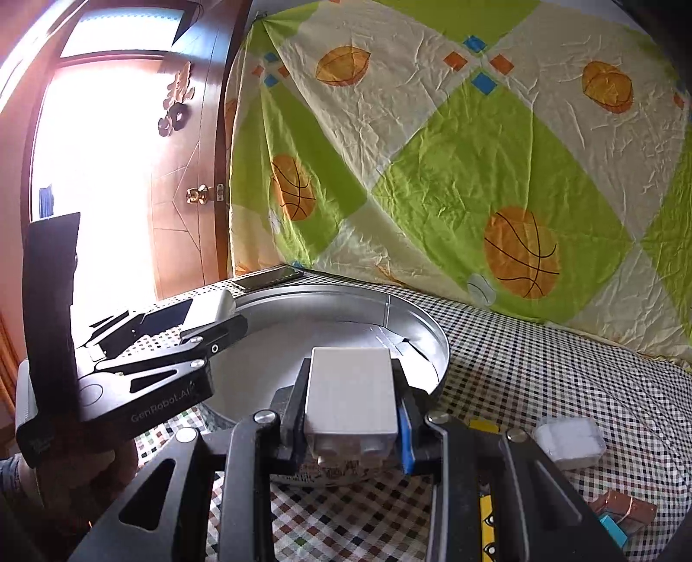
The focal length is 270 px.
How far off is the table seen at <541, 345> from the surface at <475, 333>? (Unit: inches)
4.8 inches
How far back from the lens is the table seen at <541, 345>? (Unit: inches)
13.8 inches
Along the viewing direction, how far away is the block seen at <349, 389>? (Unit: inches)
3.5 inches
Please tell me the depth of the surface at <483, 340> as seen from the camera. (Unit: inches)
14.8 inches
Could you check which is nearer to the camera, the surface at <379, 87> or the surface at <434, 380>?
the surface at <434, 380>
